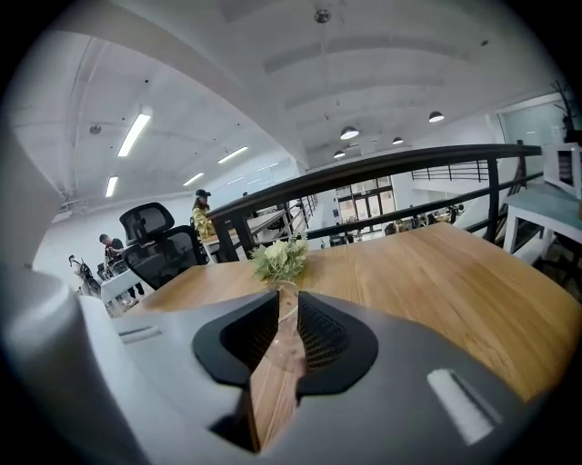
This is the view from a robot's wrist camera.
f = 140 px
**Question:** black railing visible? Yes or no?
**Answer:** yes

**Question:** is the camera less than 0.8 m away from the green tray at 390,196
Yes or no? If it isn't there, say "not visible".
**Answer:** not visible

